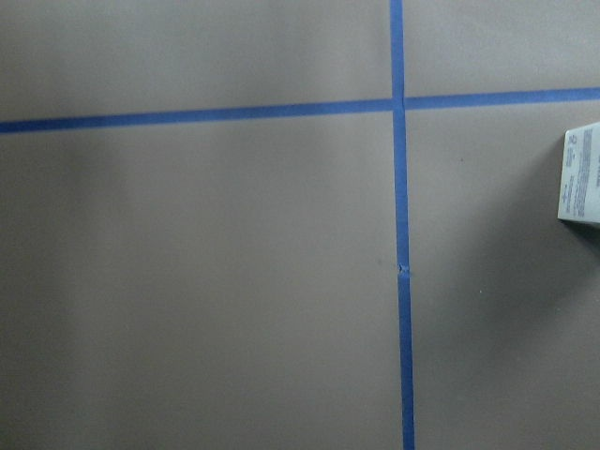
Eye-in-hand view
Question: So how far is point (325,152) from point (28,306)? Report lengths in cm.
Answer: 28.8cm

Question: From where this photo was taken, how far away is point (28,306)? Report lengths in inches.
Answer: 14.8in

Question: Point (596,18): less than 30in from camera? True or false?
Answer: true

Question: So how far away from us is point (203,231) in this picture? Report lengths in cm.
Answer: 36.4cm

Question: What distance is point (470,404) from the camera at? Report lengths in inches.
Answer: 14.3in

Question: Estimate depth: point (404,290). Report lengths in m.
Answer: 0.360m

